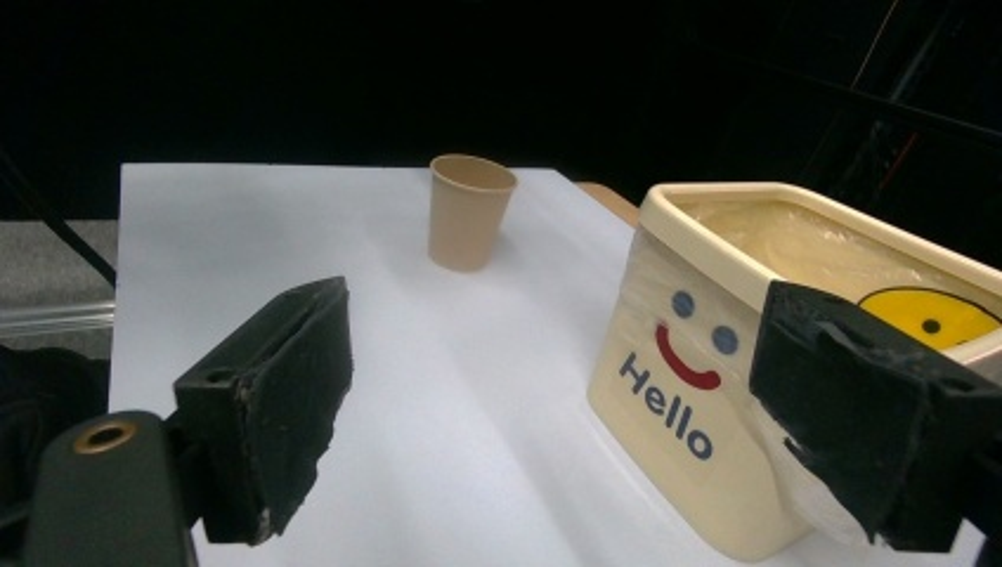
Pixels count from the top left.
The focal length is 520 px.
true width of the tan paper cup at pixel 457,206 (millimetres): 58
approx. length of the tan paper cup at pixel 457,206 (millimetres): 102
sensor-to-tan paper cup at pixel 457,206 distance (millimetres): 409
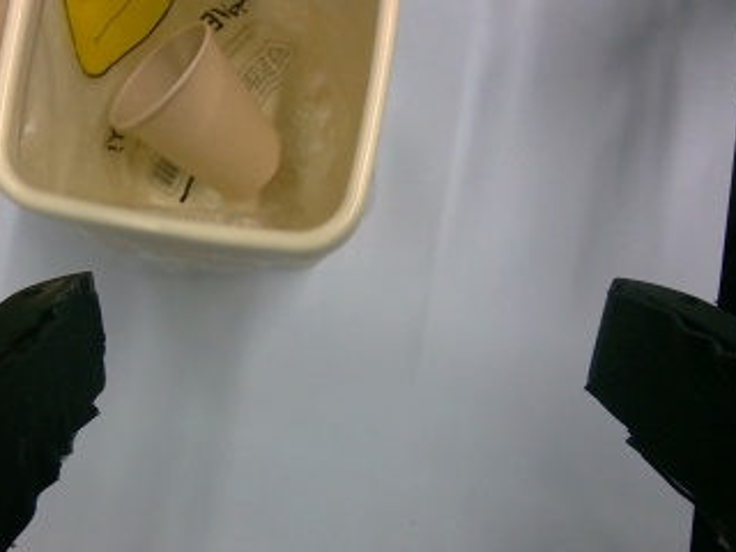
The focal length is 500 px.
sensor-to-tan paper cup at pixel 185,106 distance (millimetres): 251
